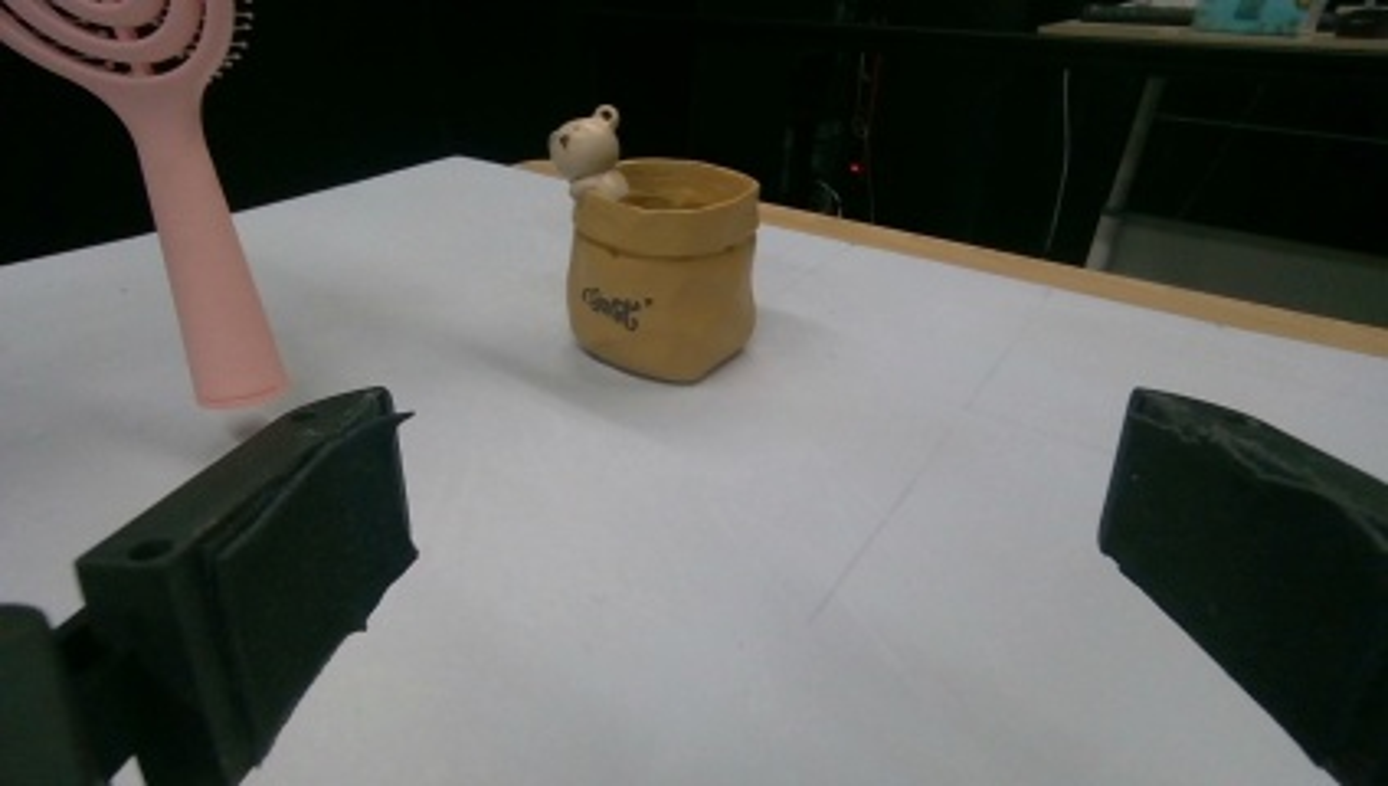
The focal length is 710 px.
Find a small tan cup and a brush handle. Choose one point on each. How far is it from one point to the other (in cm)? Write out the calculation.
Small tan cup: at (662, 306), depth ≈ 28.3 cm
Brush handle: at (227, 338), depth ≈ 25.0 cm
Gap in the image plane ≈ 15.3 cm
Depth gap = 28.3 − 25.0 = 3.3 cm
Straight-line distance = √(gap in the image plane² + depth gap²) = √(15.3² + 3.3²) = 15.7 cm
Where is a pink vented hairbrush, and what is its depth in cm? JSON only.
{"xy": [142, 50], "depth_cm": 20.5}
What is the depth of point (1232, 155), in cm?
134.0
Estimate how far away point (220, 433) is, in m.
0.274
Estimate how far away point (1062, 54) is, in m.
0.952
